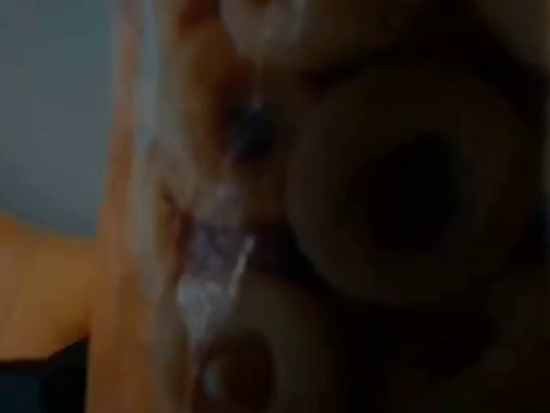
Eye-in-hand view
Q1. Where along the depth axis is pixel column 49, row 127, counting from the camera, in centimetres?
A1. 29.4 centimetres.

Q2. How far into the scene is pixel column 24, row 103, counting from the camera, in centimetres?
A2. 28.4 centimetres.

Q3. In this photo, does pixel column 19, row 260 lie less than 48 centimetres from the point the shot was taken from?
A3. Yes.

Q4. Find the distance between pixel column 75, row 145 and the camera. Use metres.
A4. 0.304 metres.

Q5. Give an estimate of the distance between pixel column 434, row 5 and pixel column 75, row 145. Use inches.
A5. 11.5 inches.

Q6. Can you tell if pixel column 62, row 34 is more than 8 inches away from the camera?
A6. Yes.

